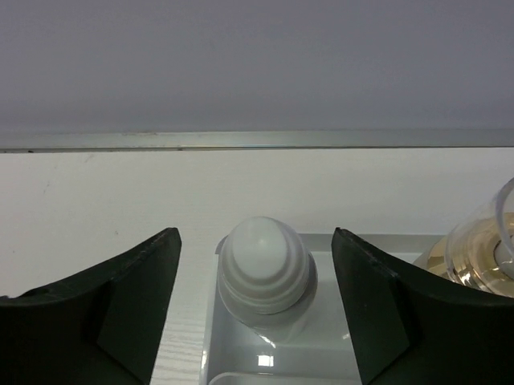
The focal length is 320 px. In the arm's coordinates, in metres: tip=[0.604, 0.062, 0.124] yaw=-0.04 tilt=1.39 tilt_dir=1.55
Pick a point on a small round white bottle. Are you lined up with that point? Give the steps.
Small round white bottle: at (265, 261)
Where the gripper would land if lowered straight down: (269, 291)
Offset right in the picture ~ 0.007 m
Offset up in the picture ~ -0.025 m, after correcting for the viewing angle (in raw pixels, the point is above the landing spot)
Picture right, in the arm's axes = (cos(yaw), sin(yaw)) = (cos(-0.04), sin(-0.04)) = (0.999, -0.040)
Picture up, in the arm's axes = (-sin(yaw), cos(yaw)) = (0.040, 0.999)
Move = offset right * picture right + offset up * picture up = 0.007 * (0.999, -0.040) + (-0.025) * (0.040, 0.999) = (0.006, -0.025) m
New position = tip + move = (0.604, 0.062) + (0.006, -0.025) = (0.610, 0.037) m
Distance to move = sqrt(0.006**2 + (-0.025)**2) = 0.026 m
Lined up (within 0.02 m)? 0.026 >= 0.02, so no
